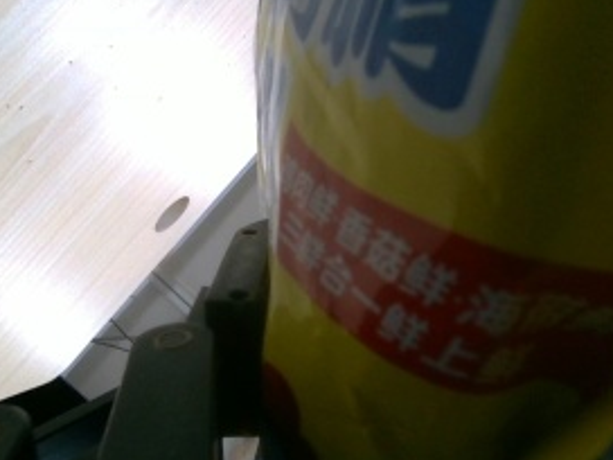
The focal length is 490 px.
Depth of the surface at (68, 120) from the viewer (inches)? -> 11.5 in
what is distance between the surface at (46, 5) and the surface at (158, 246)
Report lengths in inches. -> 16.2 in
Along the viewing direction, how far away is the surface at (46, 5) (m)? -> 0.220 m
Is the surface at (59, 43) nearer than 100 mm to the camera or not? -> nope
